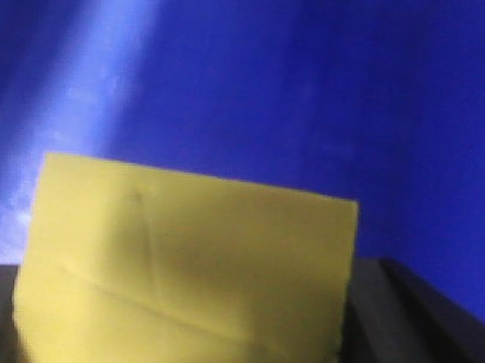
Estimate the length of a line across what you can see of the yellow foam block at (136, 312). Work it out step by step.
Physical span ≈ 5.4 cm
Edges: (14, 297), (338, 338)
Apparent span = √((338 − 14)² + (338 − 297)²) = 327 px
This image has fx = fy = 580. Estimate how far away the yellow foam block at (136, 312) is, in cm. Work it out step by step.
Distance = focal length × physical span / apparent span = 580 × 5.4 / 327 = 9.6 cm
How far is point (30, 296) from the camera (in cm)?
9.9
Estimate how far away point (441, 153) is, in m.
0.36
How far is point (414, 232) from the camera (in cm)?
36.7
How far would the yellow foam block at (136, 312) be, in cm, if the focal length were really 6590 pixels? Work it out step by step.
Distance = focal length × physical span / apparent span = 6590 × 5.4 / 327 = 108.8 cm
